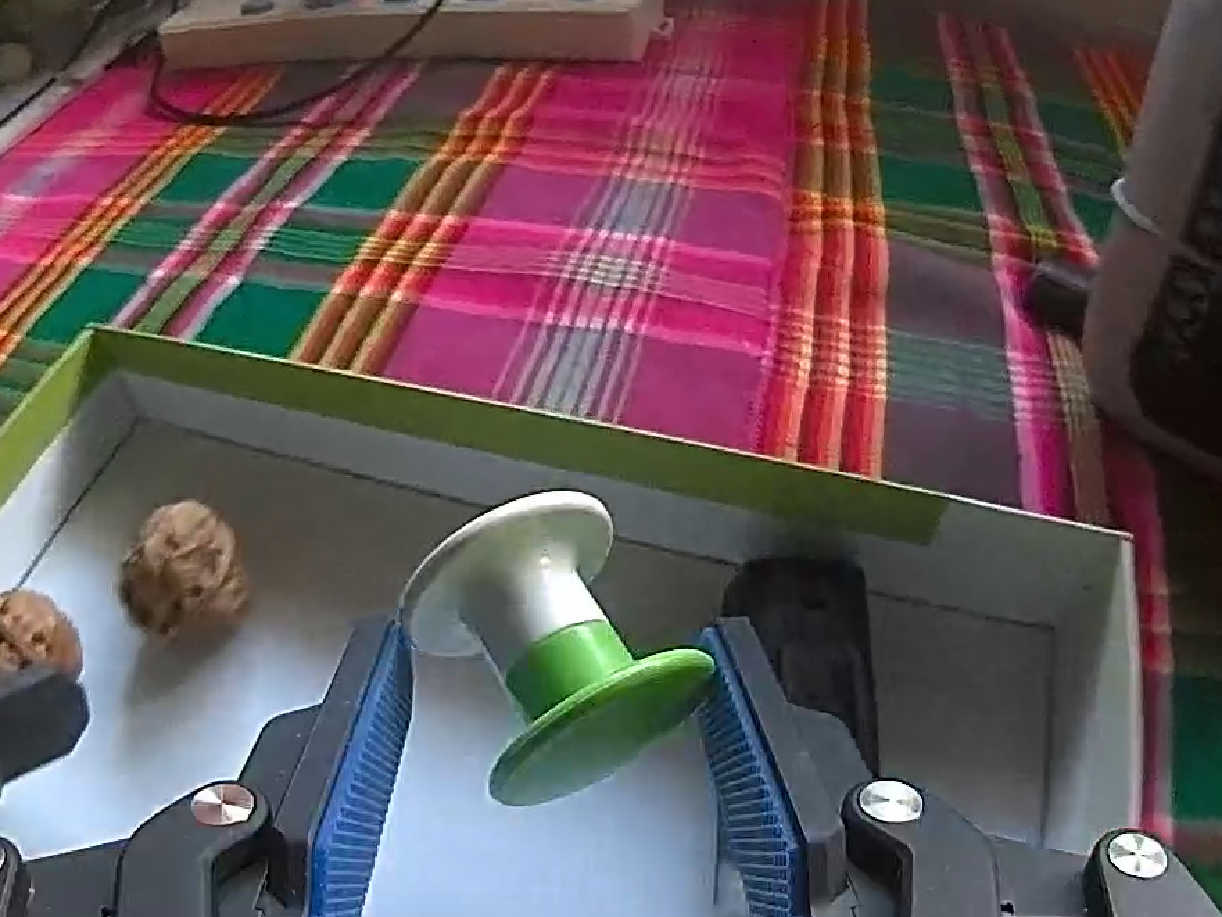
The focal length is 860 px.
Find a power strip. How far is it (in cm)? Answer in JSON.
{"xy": [592, 4], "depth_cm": 32.7}
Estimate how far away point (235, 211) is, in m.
0.287
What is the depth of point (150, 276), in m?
0.267
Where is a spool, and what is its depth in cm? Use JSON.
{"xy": [500, 587], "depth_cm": 11.1}
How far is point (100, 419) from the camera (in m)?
0.205
